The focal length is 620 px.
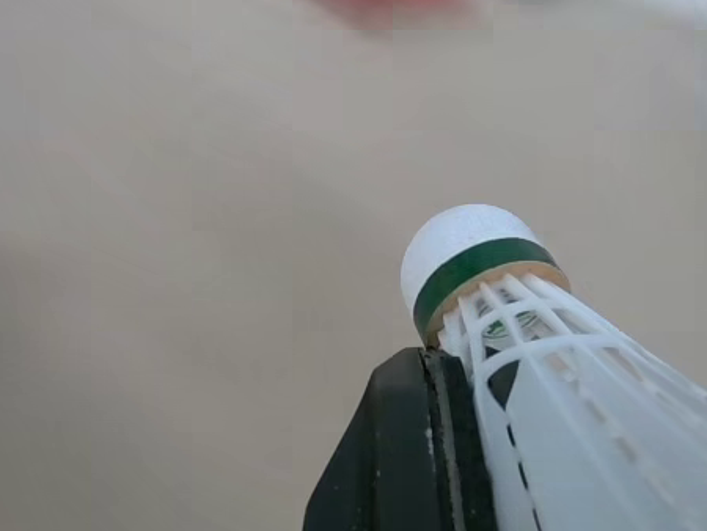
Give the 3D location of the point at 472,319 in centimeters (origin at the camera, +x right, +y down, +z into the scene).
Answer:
(1.6, 0.7, 8.3)

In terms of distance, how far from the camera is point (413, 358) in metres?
0.075

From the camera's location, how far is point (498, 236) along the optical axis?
0.094 metres

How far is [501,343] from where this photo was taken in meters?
0.078

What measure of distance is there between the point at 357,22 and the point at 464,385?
364 mm

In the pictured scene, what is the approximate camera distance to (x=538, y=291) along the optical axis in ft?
0.278

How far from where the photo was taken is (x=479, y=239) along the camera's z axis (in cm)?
9.3

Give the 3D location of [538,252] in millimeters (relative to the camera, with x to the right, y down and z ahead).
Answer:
(28, -2, 93)

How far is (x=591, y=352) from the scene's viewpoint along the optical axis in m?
0.071

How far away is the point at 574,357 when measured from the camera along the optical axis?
0.070 m

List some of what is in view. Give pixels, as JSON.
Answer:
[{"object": "shuttlecock", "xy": [580, 448]}]

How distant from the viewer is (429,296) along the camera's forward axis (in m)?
0.094

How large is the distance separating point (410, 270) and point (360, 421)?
0.036 meters
